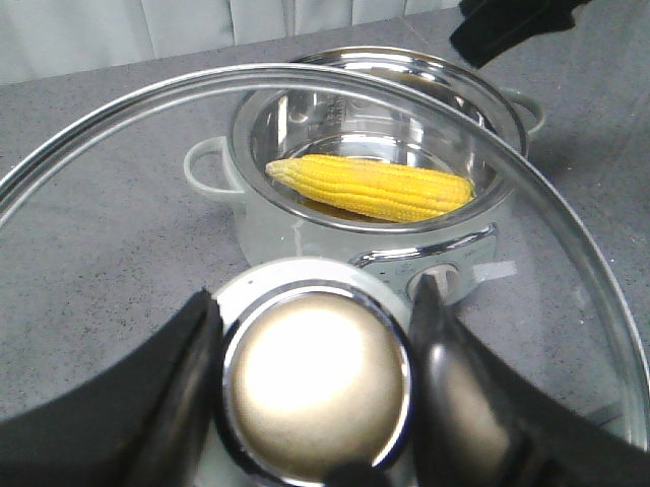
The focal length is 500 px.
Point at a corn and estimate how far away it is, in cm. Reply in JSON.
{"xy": [398, 193], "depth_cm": 41.6}
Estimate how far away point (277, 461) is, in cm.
9.7
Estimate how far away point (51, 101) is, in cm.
66.0
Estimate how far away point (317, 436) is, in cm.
9.9
